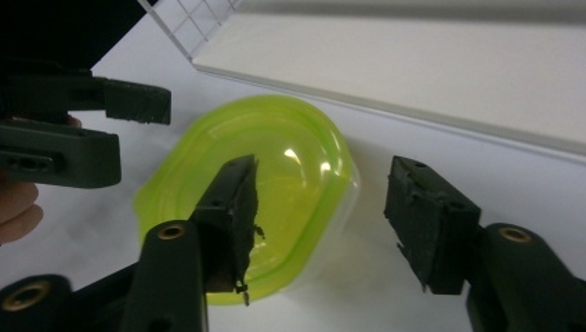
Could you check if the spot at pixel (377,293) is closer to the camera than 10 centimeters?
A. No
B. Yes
A
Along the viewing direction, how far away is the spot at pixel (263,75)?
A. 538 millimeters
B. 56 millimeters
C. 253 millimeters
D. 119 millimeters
C
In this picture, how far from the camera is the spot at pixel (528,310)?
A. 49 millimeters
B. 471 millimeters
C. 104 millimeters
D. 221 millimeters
A
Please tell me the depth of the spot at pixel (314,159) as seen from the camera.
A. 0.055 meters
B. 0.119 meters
B
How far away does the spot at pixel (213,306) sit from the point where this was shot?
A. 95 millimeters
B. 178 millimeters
B
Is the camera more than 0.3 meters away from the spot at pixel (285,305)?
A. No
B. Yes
A
